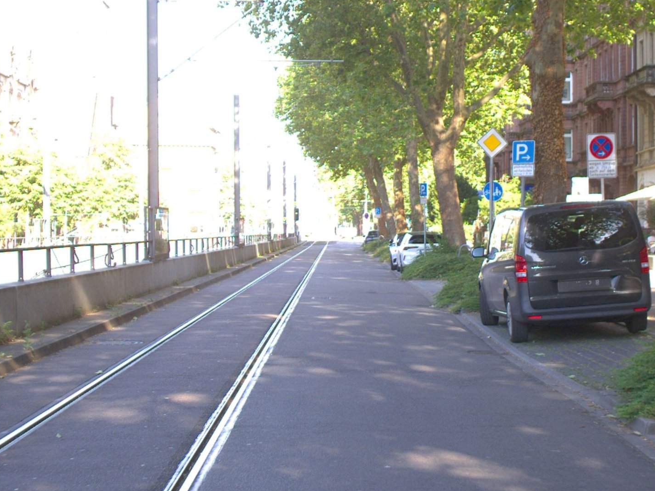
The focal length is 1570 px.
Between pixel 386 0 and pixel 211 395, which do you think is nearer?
pixel 211 395

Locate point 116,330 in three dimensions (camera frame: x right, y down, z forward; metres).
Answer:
(-3.30, 1.32, 24.51)

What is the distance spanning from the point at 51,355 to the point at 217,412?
376cm

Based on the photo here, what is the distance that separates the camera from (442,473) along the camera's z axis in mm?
10780

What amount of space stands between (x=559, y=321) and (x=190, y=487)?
443 inches

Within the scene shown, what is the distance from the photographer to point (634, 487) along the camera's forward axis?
33.6 feet

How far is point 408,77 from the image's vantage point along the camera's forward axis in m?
55.5

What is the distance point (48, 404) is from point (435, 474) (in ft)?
19.2

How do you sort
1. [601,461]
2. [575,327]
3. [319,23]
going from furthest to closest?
[319,23], [575,327], [601,461]

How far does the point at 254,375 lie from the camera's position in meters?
18.1

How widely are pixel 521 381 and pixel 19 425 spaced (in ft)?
20.0

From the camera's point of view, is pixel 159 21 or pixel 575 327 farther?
pixel 159 21

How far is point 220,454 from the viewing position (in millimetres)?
11834

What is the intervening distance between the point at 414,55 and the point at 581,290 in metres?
28.7

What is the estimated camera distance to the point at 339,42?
163 feet

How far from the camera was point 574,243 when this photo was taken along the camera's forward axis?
20936 millimetres

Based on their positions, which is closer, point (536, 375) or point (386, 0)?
point (536, 375)

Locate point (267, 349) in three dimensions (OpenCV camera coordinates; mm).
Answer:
(-830, 1439, 21841)

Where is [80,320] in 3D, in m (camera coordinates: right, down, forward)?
(-3.59, 1.08, 22.74)

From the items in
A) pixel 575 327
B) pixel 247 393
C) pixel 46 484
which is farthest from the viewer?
pixel 575 327

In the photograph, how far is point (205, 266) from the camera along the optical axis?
42.5 meters

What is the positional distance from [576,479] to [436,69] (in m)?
38.2

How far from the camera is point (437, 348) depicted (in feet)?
73.1
